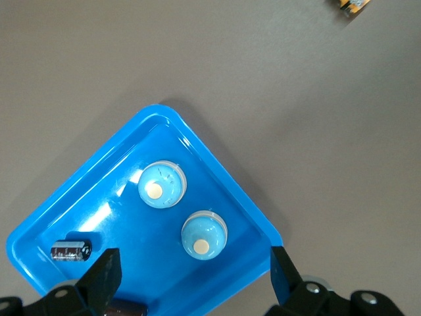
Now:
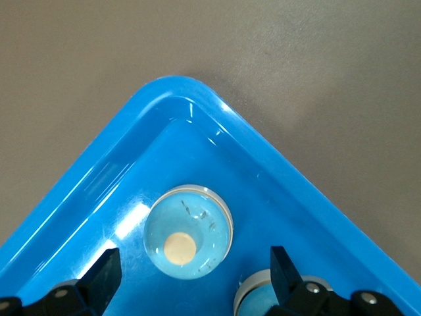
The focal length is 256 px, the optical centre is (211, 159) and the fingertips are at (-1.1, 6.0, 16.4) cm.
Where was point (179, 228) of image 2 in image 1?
[155, 181]
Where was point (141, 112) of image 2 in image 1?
[141, 122]
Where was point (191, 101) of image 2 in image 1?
[167, 118]
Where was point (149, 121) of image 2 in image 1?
[145, 125]
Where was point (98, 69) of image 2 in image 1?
[119, 90]
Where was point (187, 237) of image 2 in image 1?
[159, 186]
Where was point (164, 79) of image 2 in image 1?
[154, 106]
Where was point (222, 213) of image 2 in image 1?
[179, 176]
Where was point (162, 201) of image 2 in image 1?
[148, 168]
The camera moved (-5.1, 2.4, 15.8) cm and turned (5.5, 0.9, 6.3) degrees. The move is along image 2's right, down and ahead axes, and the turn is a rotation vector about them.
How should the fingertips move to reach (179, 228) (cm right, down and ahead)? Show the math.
Match in image 1: (155, 181)
Lens distortion: small
Without the rotation = (155, 181) rotated by (-5.5, -0.9, -6.3) degrees = (154, 212)
Parallax in x = 154 - 179 = -25 px
Pixels from centre = 154 - 211 = -57 px
Depth = (focal length × move right - pixels from centre × move ahead) / parallax = (256 × (-5.1) - (-57) × 15.8) / (-25) = (-1305.6 - (-900.6)) / (-25) = -405 / (-25) = 16.2 cm
Right of the camera = (x - centre x) × depth / focal length = (179 - 211) × 16.2 / 256 = -2.0 cm
Down from the camera = (y - centre y) × depth / focal length = (228 - 159) × 16.2 / 256 = 4.4 cm
From the fingertips = (right, down, depth) - fingertips = (-2.0, 4.4, 16.2) - (-1.1, 6.0, 16.4) = (-0.9, -1.6, -0.2) cm
Would closing now pinch that exact spot? maybe
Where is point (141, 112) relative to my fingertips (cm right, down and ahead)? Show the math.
Match in image 1: (141, 122)
Lens distortion: small
Without the rotation = (141, 122) rotated by (-5.5, -0.9, -6.3) degrees = (135, 155)
Parallax in y = 155 - 112 = 43 px
Pixels from centre = 155 - 159 = -4 px
Depth = (focal length × move down - pixels from centre × move ahead) / parallax = (256 × 2.4 - (-4) × 15.8) / 43 = (614.4 - (-63.2)) / 43 = 677.6 / 43 = 15.8 cm
Right of the camera = (x - centre x) × depth / focal length = (141 - 211) × 15.8 / 256 = -4.3 cm
Down from the camera = (y - centre y) × depth / focal length = (112 - 159) × 15.8 / 256 = -2.9 cm
From the fingertips = (right, down, depth) - fingertips = (-4.3, -2.9, 15.8) - (-1.1, 6.0, 16.4) = (-3.2, -8.9, -0.6) cm
Would closing now pinch that exact spot? no
